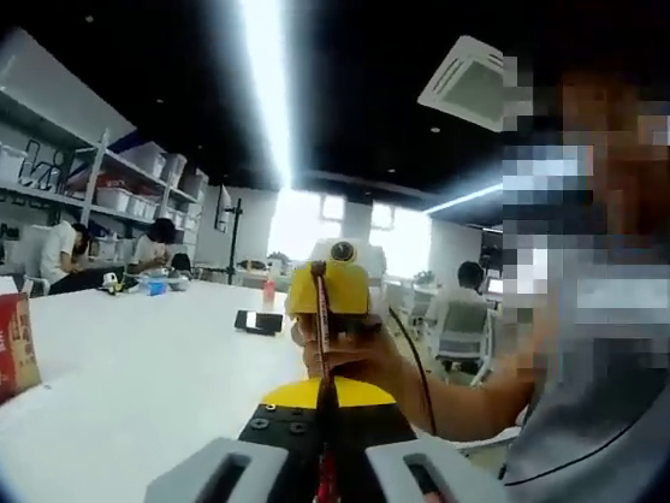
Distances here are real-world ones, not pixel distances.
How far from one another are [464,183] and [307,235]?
319.6 centimetres

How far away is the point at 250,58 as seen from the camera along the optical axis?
1.687 m

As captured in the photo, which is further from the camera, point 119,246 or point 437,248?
point 437,248

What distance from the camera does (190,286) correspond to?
57.51 inches

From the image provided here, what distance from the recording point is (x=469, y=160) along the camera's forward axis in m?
2.916

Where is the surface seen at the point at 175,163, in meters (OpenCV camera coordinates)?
(-2.332, -1.320, 3.016)

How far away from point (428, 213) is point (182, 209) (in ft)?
16.719

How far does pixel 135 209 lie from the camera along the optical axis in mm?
2294

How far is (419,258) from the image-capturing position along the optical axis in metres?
5.280

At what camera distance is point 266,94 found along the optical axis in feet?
6.814

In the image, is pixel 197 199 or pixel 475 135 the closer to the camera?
pixel 475 135

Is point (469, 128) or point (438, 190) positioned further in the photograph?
point (438, 190)

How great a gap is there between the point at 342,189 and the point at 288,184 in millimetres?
1156

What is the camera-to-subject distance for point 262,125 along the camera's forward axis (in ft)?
9.571

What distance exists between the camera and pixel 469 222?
536.5 cm

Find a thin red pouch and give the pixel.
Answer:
(324,453)

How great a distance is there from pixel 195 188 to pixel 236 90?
2572 millimetres

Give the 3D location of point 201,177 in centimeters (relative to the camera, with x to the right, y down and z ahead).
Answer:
(-255.6, -144.4, 425.1)

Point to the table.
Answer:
(152, 392)
